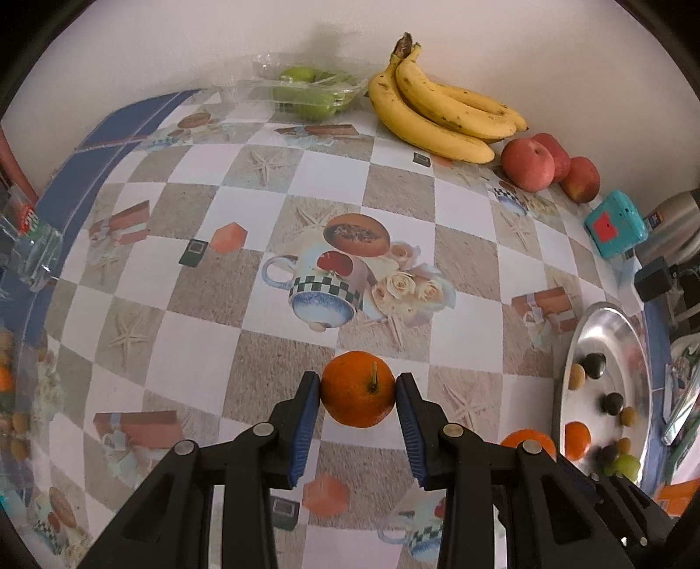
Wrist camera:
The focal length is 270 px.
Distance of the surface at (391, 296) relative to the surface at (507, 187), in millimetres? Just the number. 227
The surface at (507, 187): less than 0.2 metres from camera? No.
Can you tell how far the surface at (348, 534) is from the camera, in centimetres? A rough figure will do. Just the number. 13
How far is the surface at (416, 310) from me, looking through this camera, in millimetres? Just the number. 197
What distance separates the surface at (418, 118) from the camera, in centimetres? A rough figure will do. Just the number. 24
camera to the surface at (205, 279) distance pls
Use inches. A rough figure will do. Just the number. 7
